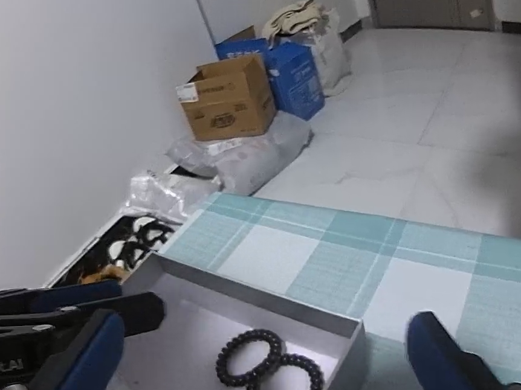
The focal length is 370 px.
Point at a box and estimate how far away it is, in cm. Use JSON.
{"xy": [228, 100], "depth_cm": 112.4}
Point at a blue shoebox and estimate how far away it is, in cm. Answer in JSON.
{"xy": [292, 70], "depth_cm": 128.9}
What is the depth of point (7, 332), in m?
0.11
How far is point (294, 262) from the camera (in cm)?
32.7
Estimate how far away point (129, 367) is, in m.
0.28
